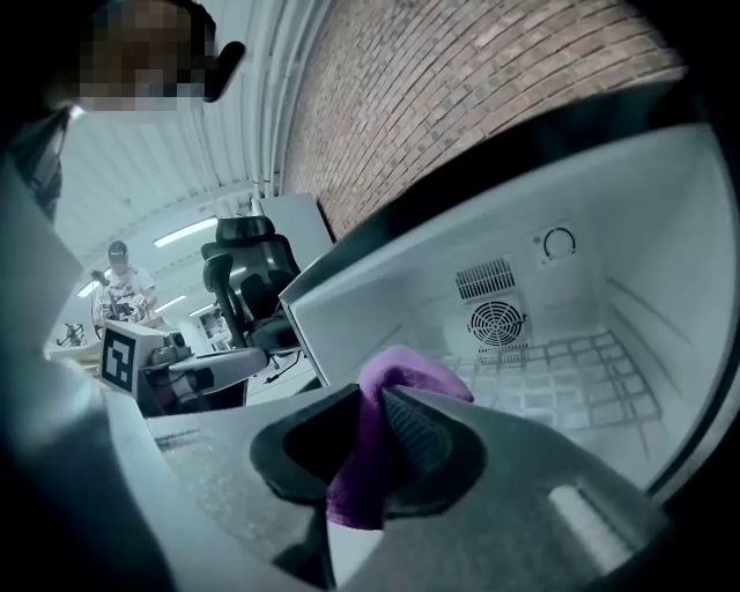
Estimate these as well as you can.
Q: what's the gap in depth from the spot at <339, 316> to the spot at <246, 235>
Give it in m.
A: about 0.590 metres
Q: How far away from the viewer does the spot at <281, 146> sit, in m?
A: about 1.606 metres
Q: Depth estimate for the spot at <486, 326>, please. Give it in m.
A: about 0.261 metres
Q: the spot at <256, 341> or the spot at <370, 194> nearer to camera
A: the spot at <256, 341>
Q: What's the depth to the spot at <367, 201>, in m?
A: about 1.013 metres
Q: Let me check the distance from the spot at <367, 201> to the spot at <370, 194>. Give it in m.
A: about 0.057 metres
